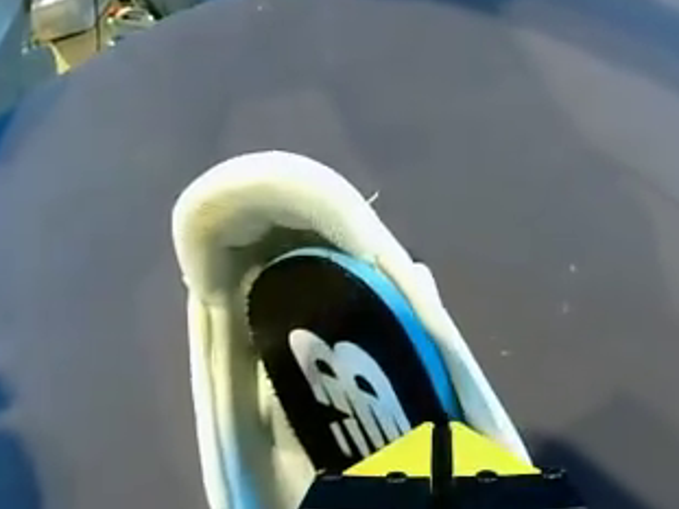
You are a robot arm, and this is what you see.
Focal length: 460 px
Q: Does the spot at pixel (134, 313) or the spot at pixel (193, 346) sit farther from the camera?
a: the spot at pixel (134, 313)
b: the spot at pixel (193, 346)
A: a
Q: Find the distance between the spot at pixel (671, 413) and the spot at pixel (276, 326).
a: 18.2 cm
b: 31.0 cm
A: a
Q: i need the depth for the spot at pixel (671, 413)
a: 29.2 cm
b: 92.0 cm
c: 51.9 cm
d: 16.5 cm
A: d
Q: Is the spot at pixel (429, 267) or the spot at pixel (295, 315) the nearer one?
a: the spot at pixel (429, 267)
b: the spot at pixel (295, 315)
A: b
Q: Find the distance between the spot at pixel (276, 326) and the camera.
a: 19.6 cm
b: 7.9 cm
c: 12.5 cm
A: c
Q: The spot at pixel (553, 505) closer than 3.6 cm to the lens?
a: Yes
b: No
A: b
